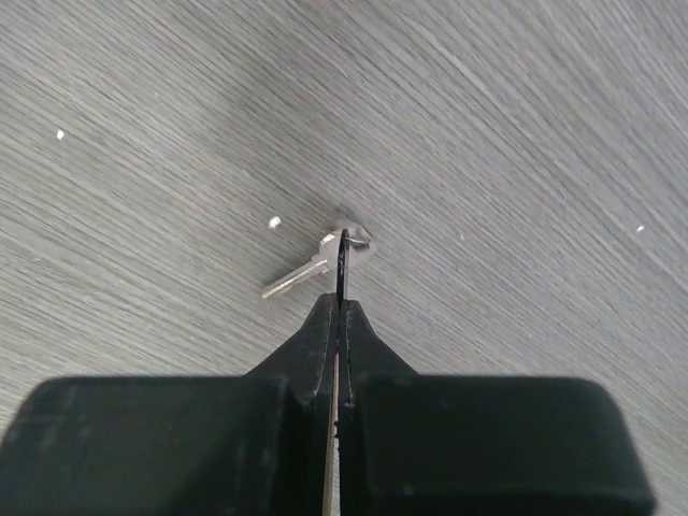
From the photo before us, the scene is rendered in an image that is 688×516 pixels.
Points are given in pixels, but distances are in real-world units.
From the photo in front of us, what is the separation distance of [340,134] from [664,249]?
0.567 feet

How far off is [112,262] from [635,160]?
0.745 ft

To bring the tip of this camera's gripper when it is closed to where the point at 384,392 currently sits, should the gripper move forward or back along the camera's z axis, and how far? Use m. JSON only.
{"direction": "back", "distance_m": 0.116}

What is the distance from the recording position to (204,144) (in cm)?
15.4

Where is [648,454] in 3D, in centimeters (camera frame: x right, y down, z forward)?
(19.2, 12.5, 26.4)

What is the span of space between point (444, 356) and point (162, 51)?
176 mm

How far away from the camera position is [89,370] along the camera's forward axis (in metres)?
0.179

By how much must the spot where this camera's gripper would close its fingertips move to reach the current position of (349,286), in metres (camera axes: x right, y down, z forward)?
(0.005, -0.005, 0.036)

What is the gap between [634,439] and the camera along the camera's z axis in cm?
25.7

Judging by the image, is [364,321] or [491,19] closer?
[364,321]

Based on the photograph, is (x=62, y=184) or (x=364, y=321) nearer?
(x=364, y=321)

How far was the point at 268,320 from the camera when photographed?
0.607 feet

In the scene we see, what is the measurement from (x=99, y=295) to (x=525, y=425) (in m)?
0.177

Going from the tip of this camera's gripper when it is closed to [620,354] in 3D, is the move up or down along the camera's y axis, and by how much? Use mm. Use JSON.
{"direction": "down", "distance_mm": 35}

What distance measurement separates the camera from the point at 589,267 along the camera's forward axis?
0.203 m

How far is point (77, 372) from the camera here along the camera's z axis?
179mm

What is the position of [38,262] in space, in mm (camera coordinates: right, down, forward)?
(-118, 2, 159)

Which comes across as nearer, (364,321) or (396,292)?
(364,321)

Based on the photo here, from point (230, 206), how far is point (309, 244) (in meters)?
0.035

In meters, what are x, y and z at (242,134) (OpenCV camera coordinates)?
(-0.038, -0.045, 0.155)

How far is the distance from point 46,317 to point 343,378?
14.9 cm

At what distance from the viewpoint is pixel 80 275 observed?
0.164 m

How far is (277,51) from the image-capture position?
0.481 feet

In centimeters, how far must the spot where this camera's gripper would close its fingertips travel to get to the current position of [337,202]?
4.5

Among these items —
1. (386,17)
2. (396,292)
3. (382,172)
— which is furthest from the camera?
(396,292)

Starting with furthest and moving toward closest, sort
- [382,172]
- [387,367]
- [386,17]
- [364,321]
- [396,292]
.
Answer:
[396,292], [382,172], [386,17], [364,321], [387,367]

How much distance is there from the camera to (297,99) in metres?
0.154
